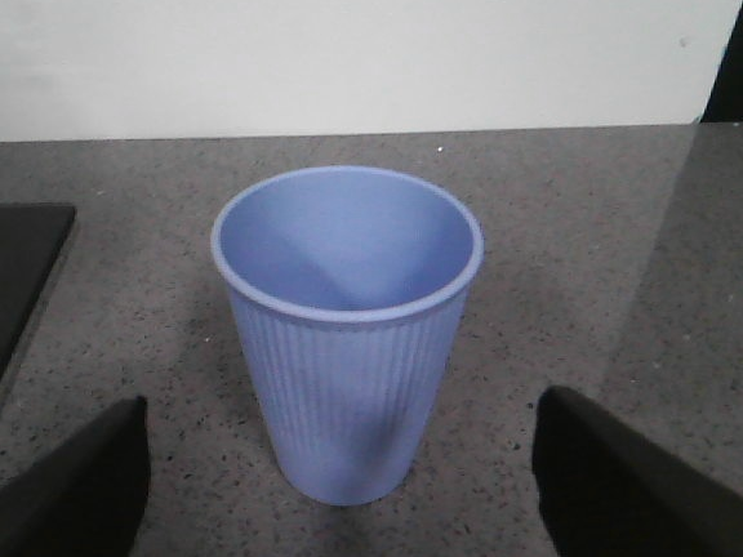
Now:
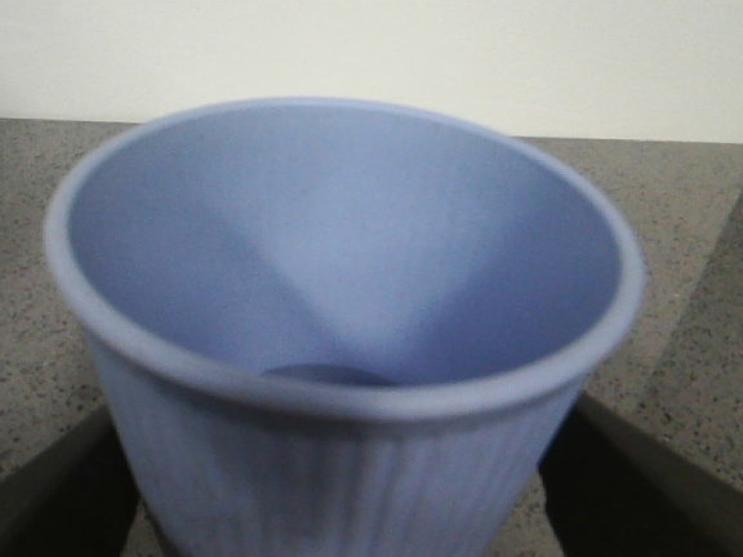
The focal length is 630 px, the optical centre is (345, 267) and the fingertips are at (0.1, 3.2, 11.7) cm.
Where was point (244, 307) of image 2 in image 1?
[301, 280]
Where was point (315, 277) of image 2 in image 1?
[334, 263]
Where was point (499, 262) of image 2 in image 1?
[421, 248]
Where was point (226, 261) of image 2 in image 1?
[290, 258]
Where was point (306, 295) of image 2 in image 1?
[330, 273]
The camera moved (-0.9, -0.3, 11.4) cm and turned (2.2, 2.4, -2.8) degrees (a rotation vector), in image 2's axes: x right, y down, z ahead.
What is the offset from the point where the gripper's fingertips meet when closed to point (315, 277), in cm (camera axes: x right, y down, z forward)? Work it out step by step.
Same point in image 1: (334, 263)
Lens distortion: small
Corrected for the turn = (334, 263) rotated by (-2.2, -2.4, 2.8) degrees = (307, 286)
Disparity in y = 286 - 277 = 9 px, too small to triangulate
Depth ≈ 13.1 cm
Right of the camera = (x - centre x) × depth / focal length = (315 - 345) × 13.1 / 630 = -0.6 cm
Down from the camera = (y - centre y) × depth / focal length = (277 - 267) × 13.1 / 630 = 0.2 cm
From the fingertips = (right, down, depth) - fingertips = (-0.6, 0.2, 13.1) - (0.1, 3.2, 11.7) = (-0.7, -3.0, 1.4) cm
Between the fingers? no
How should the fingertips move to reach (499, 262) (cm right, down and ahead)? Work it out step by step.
Same point in image 1: (421, 248)
Lens distortion: small
Corrected for the turn = (421, 248) rotated by (-2.2, -2.4, 2.8) degrees = (395, 275)
Disparity in x = 395 - 499 = -104 px
Pixels from centre = 395 - 345 = 50 px
Depth = (focal length × move right - pixels from centre × move ahead) / disparity = (630 × (-0.9) - 50 × 11.4) / (-104) = (-567 - 570) / (-104) = -1137 / (-104) = 10.9 cm
Right of the camera = (x - centre x) × depth / focal length = (499 - 345) × 10.9 / 630 = 2.7 cm
Down from the camera = (y - centre y) × depth / focal length = (262 - 267) × 10.9 / 630 = -0.1 cm
From the fingertips = (right, down, depth) - fingertips = (2.7, -0.1, 10.9) - (0.1, 3.2, 11.7) = (2.6, -3.3, -0.8) cm
Between the fingers? no
